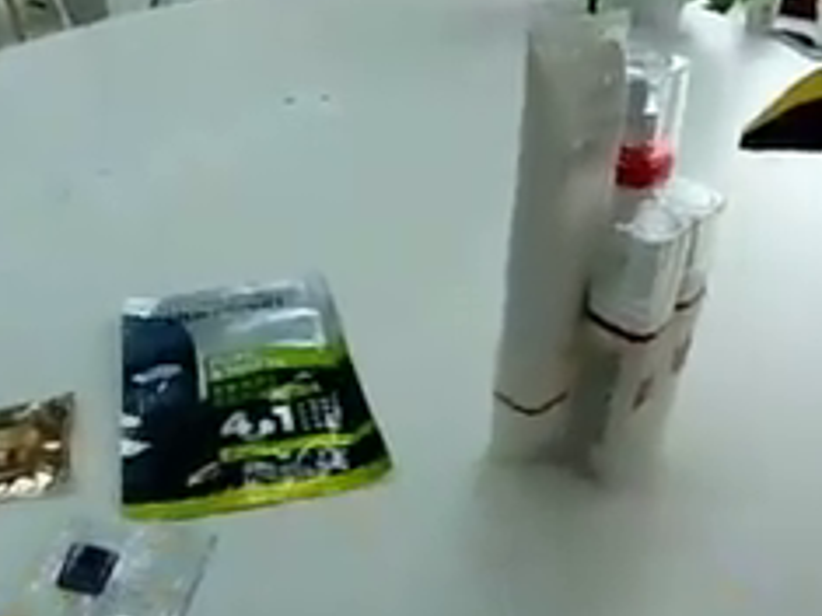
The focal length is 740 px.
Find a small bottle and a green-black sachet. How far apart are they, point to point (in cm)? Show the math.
Small bottle: pixel (617, 379), depth ≈ 27.0 cm
Green-black sachet: pixel (243, 400), depth ≈ 34.7 cm
Difference in the image plane ≈ 15.5 cm
Depth difference = 34.7 - 27.0 = 7.7 cm
Distance = √(difference in the image plane² + depth difference²) = √(15.5² + 7.7²) = 17.3 cm
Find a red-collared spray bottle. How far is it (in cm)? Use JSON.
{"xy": [648, 159], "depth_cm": 26.8}
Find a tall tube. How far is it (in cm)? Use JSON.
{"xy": [561, 229], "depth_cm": 24.5}
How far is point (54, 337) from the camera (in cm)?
38.9
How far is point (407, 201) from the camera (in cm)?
51.1
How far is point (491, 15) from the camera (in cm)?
100.8
